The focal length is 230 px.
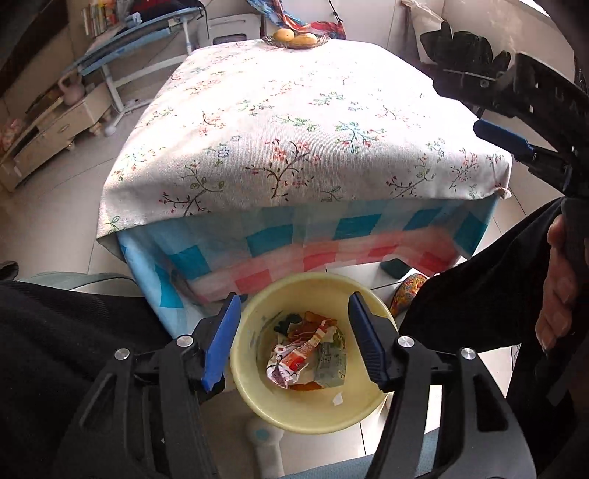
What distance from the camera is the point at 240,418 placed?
1.243 feet

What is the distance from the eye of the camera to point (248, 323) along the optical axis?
10.92 inches

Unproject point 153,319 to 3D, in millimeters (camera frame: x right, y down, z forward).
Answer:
(-169, 97, 224)

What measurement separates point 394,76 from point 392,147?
240 millimetres

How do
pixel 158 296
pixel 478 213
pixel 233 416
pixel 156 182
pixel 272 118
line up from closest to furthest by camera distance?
pixel 156 182
pixel 272 118
pixel 158 296
pixel 478 213
pixel 233 416

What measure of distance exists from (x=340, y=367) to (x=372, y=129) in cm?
36.8

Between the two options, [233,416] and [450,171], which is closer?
[450,171]

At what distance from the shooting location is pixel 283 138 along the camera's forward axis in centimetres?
16.6

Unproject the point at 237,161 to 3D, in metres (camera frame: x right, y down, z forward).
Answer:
(-0.041, -0.058, 0.159)

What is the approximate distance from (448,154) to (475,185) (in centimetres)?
8.4

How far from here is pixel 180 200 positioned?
0.171 m

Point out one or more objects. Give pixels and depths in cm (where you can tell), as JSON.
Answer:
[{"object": "checked cloth", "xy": [295, 251], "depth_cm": 30.8}, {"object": "pale yellow trash bin", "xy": [258, 391]}, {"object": "red snack wrapper", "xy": [298, 359], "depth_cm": 39.0}]

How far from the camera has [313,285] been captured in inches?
12.48

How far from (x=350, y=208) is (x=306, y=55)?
32.1 centimetres

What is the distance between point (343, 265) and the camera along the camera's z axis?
0.392 meters

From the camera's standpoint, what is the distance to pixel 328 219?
0.820 feet

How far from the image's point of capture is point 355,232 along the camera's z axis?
0.950 feet

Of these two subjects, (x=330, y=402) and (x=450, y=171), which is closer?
(x=450, y=171)
